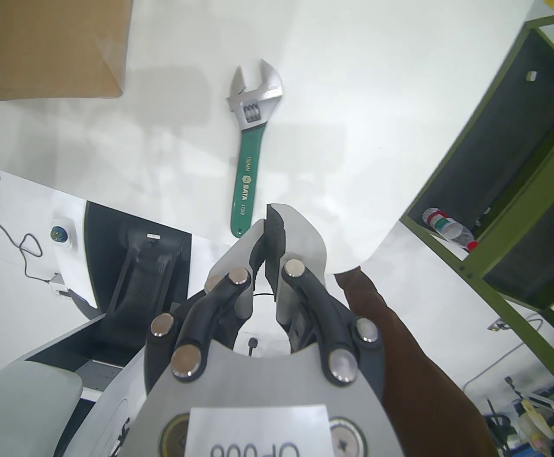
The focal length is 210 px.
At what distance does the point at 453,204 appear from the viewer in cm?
69.6

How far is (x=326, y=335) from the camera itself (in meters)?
0.062

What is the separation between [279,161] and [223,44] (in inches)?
3.85

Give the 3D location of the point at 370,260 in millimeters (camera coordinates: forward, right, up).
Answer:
(990, 491, -193)

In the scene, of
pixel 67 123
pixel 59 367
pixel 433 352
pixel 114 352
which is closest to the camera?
pixel 67 123

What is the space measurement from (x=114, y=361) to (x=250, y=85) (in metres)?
0.814

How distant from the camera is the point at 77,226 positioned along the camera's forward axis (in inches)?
21.79

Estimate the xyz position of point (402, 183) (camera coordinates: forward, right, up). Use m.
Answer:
(0.190, 0.126, 0.035)

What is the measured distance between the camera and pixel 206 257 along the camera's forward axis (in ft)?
1.973

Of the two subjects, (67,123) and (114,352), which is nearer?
(67,123)

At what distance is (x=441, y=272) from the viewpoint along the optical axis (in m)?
1.009

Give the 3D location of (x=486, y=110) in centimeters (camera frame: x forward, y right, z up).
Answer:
(54.8, 64.9, 32.8)

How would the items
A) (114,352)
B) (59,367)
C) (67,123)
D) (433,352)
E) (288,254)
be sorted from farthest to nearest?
(433,352), (114,352), (59,367), (67,123), (288,254)

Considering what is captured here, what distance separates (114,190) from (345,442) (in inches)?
10.16

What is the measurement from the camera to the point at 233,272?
0.266ft

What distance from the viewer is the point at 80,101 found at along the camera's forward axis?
0.173 metres

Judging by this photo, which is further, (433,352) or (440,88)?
(433,352)

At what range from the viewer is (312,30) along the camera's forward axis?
0.142m

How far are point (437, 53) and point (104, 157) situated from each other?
29.8 centimetres

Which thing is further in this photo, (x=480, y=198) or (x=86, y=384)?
(x=480, y=198)

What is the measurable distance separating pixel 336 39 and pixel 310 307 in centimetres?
18.1

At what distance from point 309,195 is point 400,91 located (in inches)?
4.41

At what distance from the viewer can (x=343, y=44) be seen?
5.70 inches
